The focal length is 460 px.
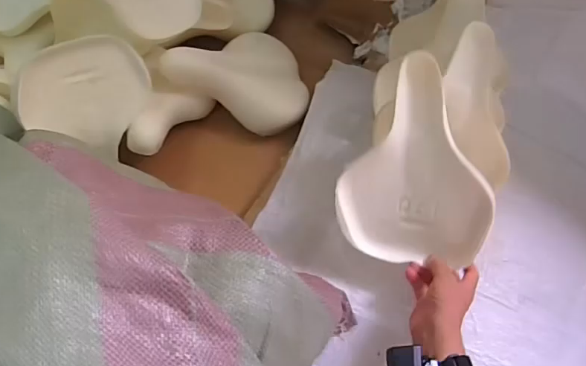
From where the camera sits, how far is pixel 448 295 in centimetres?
47.8

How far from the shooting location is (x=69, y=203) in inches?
14.34

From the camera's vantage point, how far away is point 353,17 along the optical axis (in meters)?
0.832

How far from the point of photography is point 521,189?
67.2 centimetres

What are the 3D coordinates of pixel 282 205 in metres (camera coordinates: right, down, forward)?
(-0.015, 0.031, 0.647)

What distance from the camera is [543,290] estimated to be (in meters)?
0.594

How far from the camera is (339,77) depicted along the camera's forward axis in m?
0.739

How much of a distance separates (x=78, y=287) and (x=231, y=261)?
14.6 centimetres

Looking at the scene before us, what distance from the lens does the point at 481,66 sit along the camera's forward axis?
57.2 centimetres

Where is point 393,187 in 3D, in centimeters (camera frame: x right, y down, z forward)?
(12.4, 0.2, 55.5)

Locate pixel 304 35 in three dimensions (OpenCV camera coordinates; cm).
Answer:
(3.2, -30.7, 91.8)

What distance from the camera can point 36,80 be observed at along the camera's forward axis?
0.525 meters

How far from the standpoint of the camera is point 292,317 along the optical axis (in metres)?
0.429
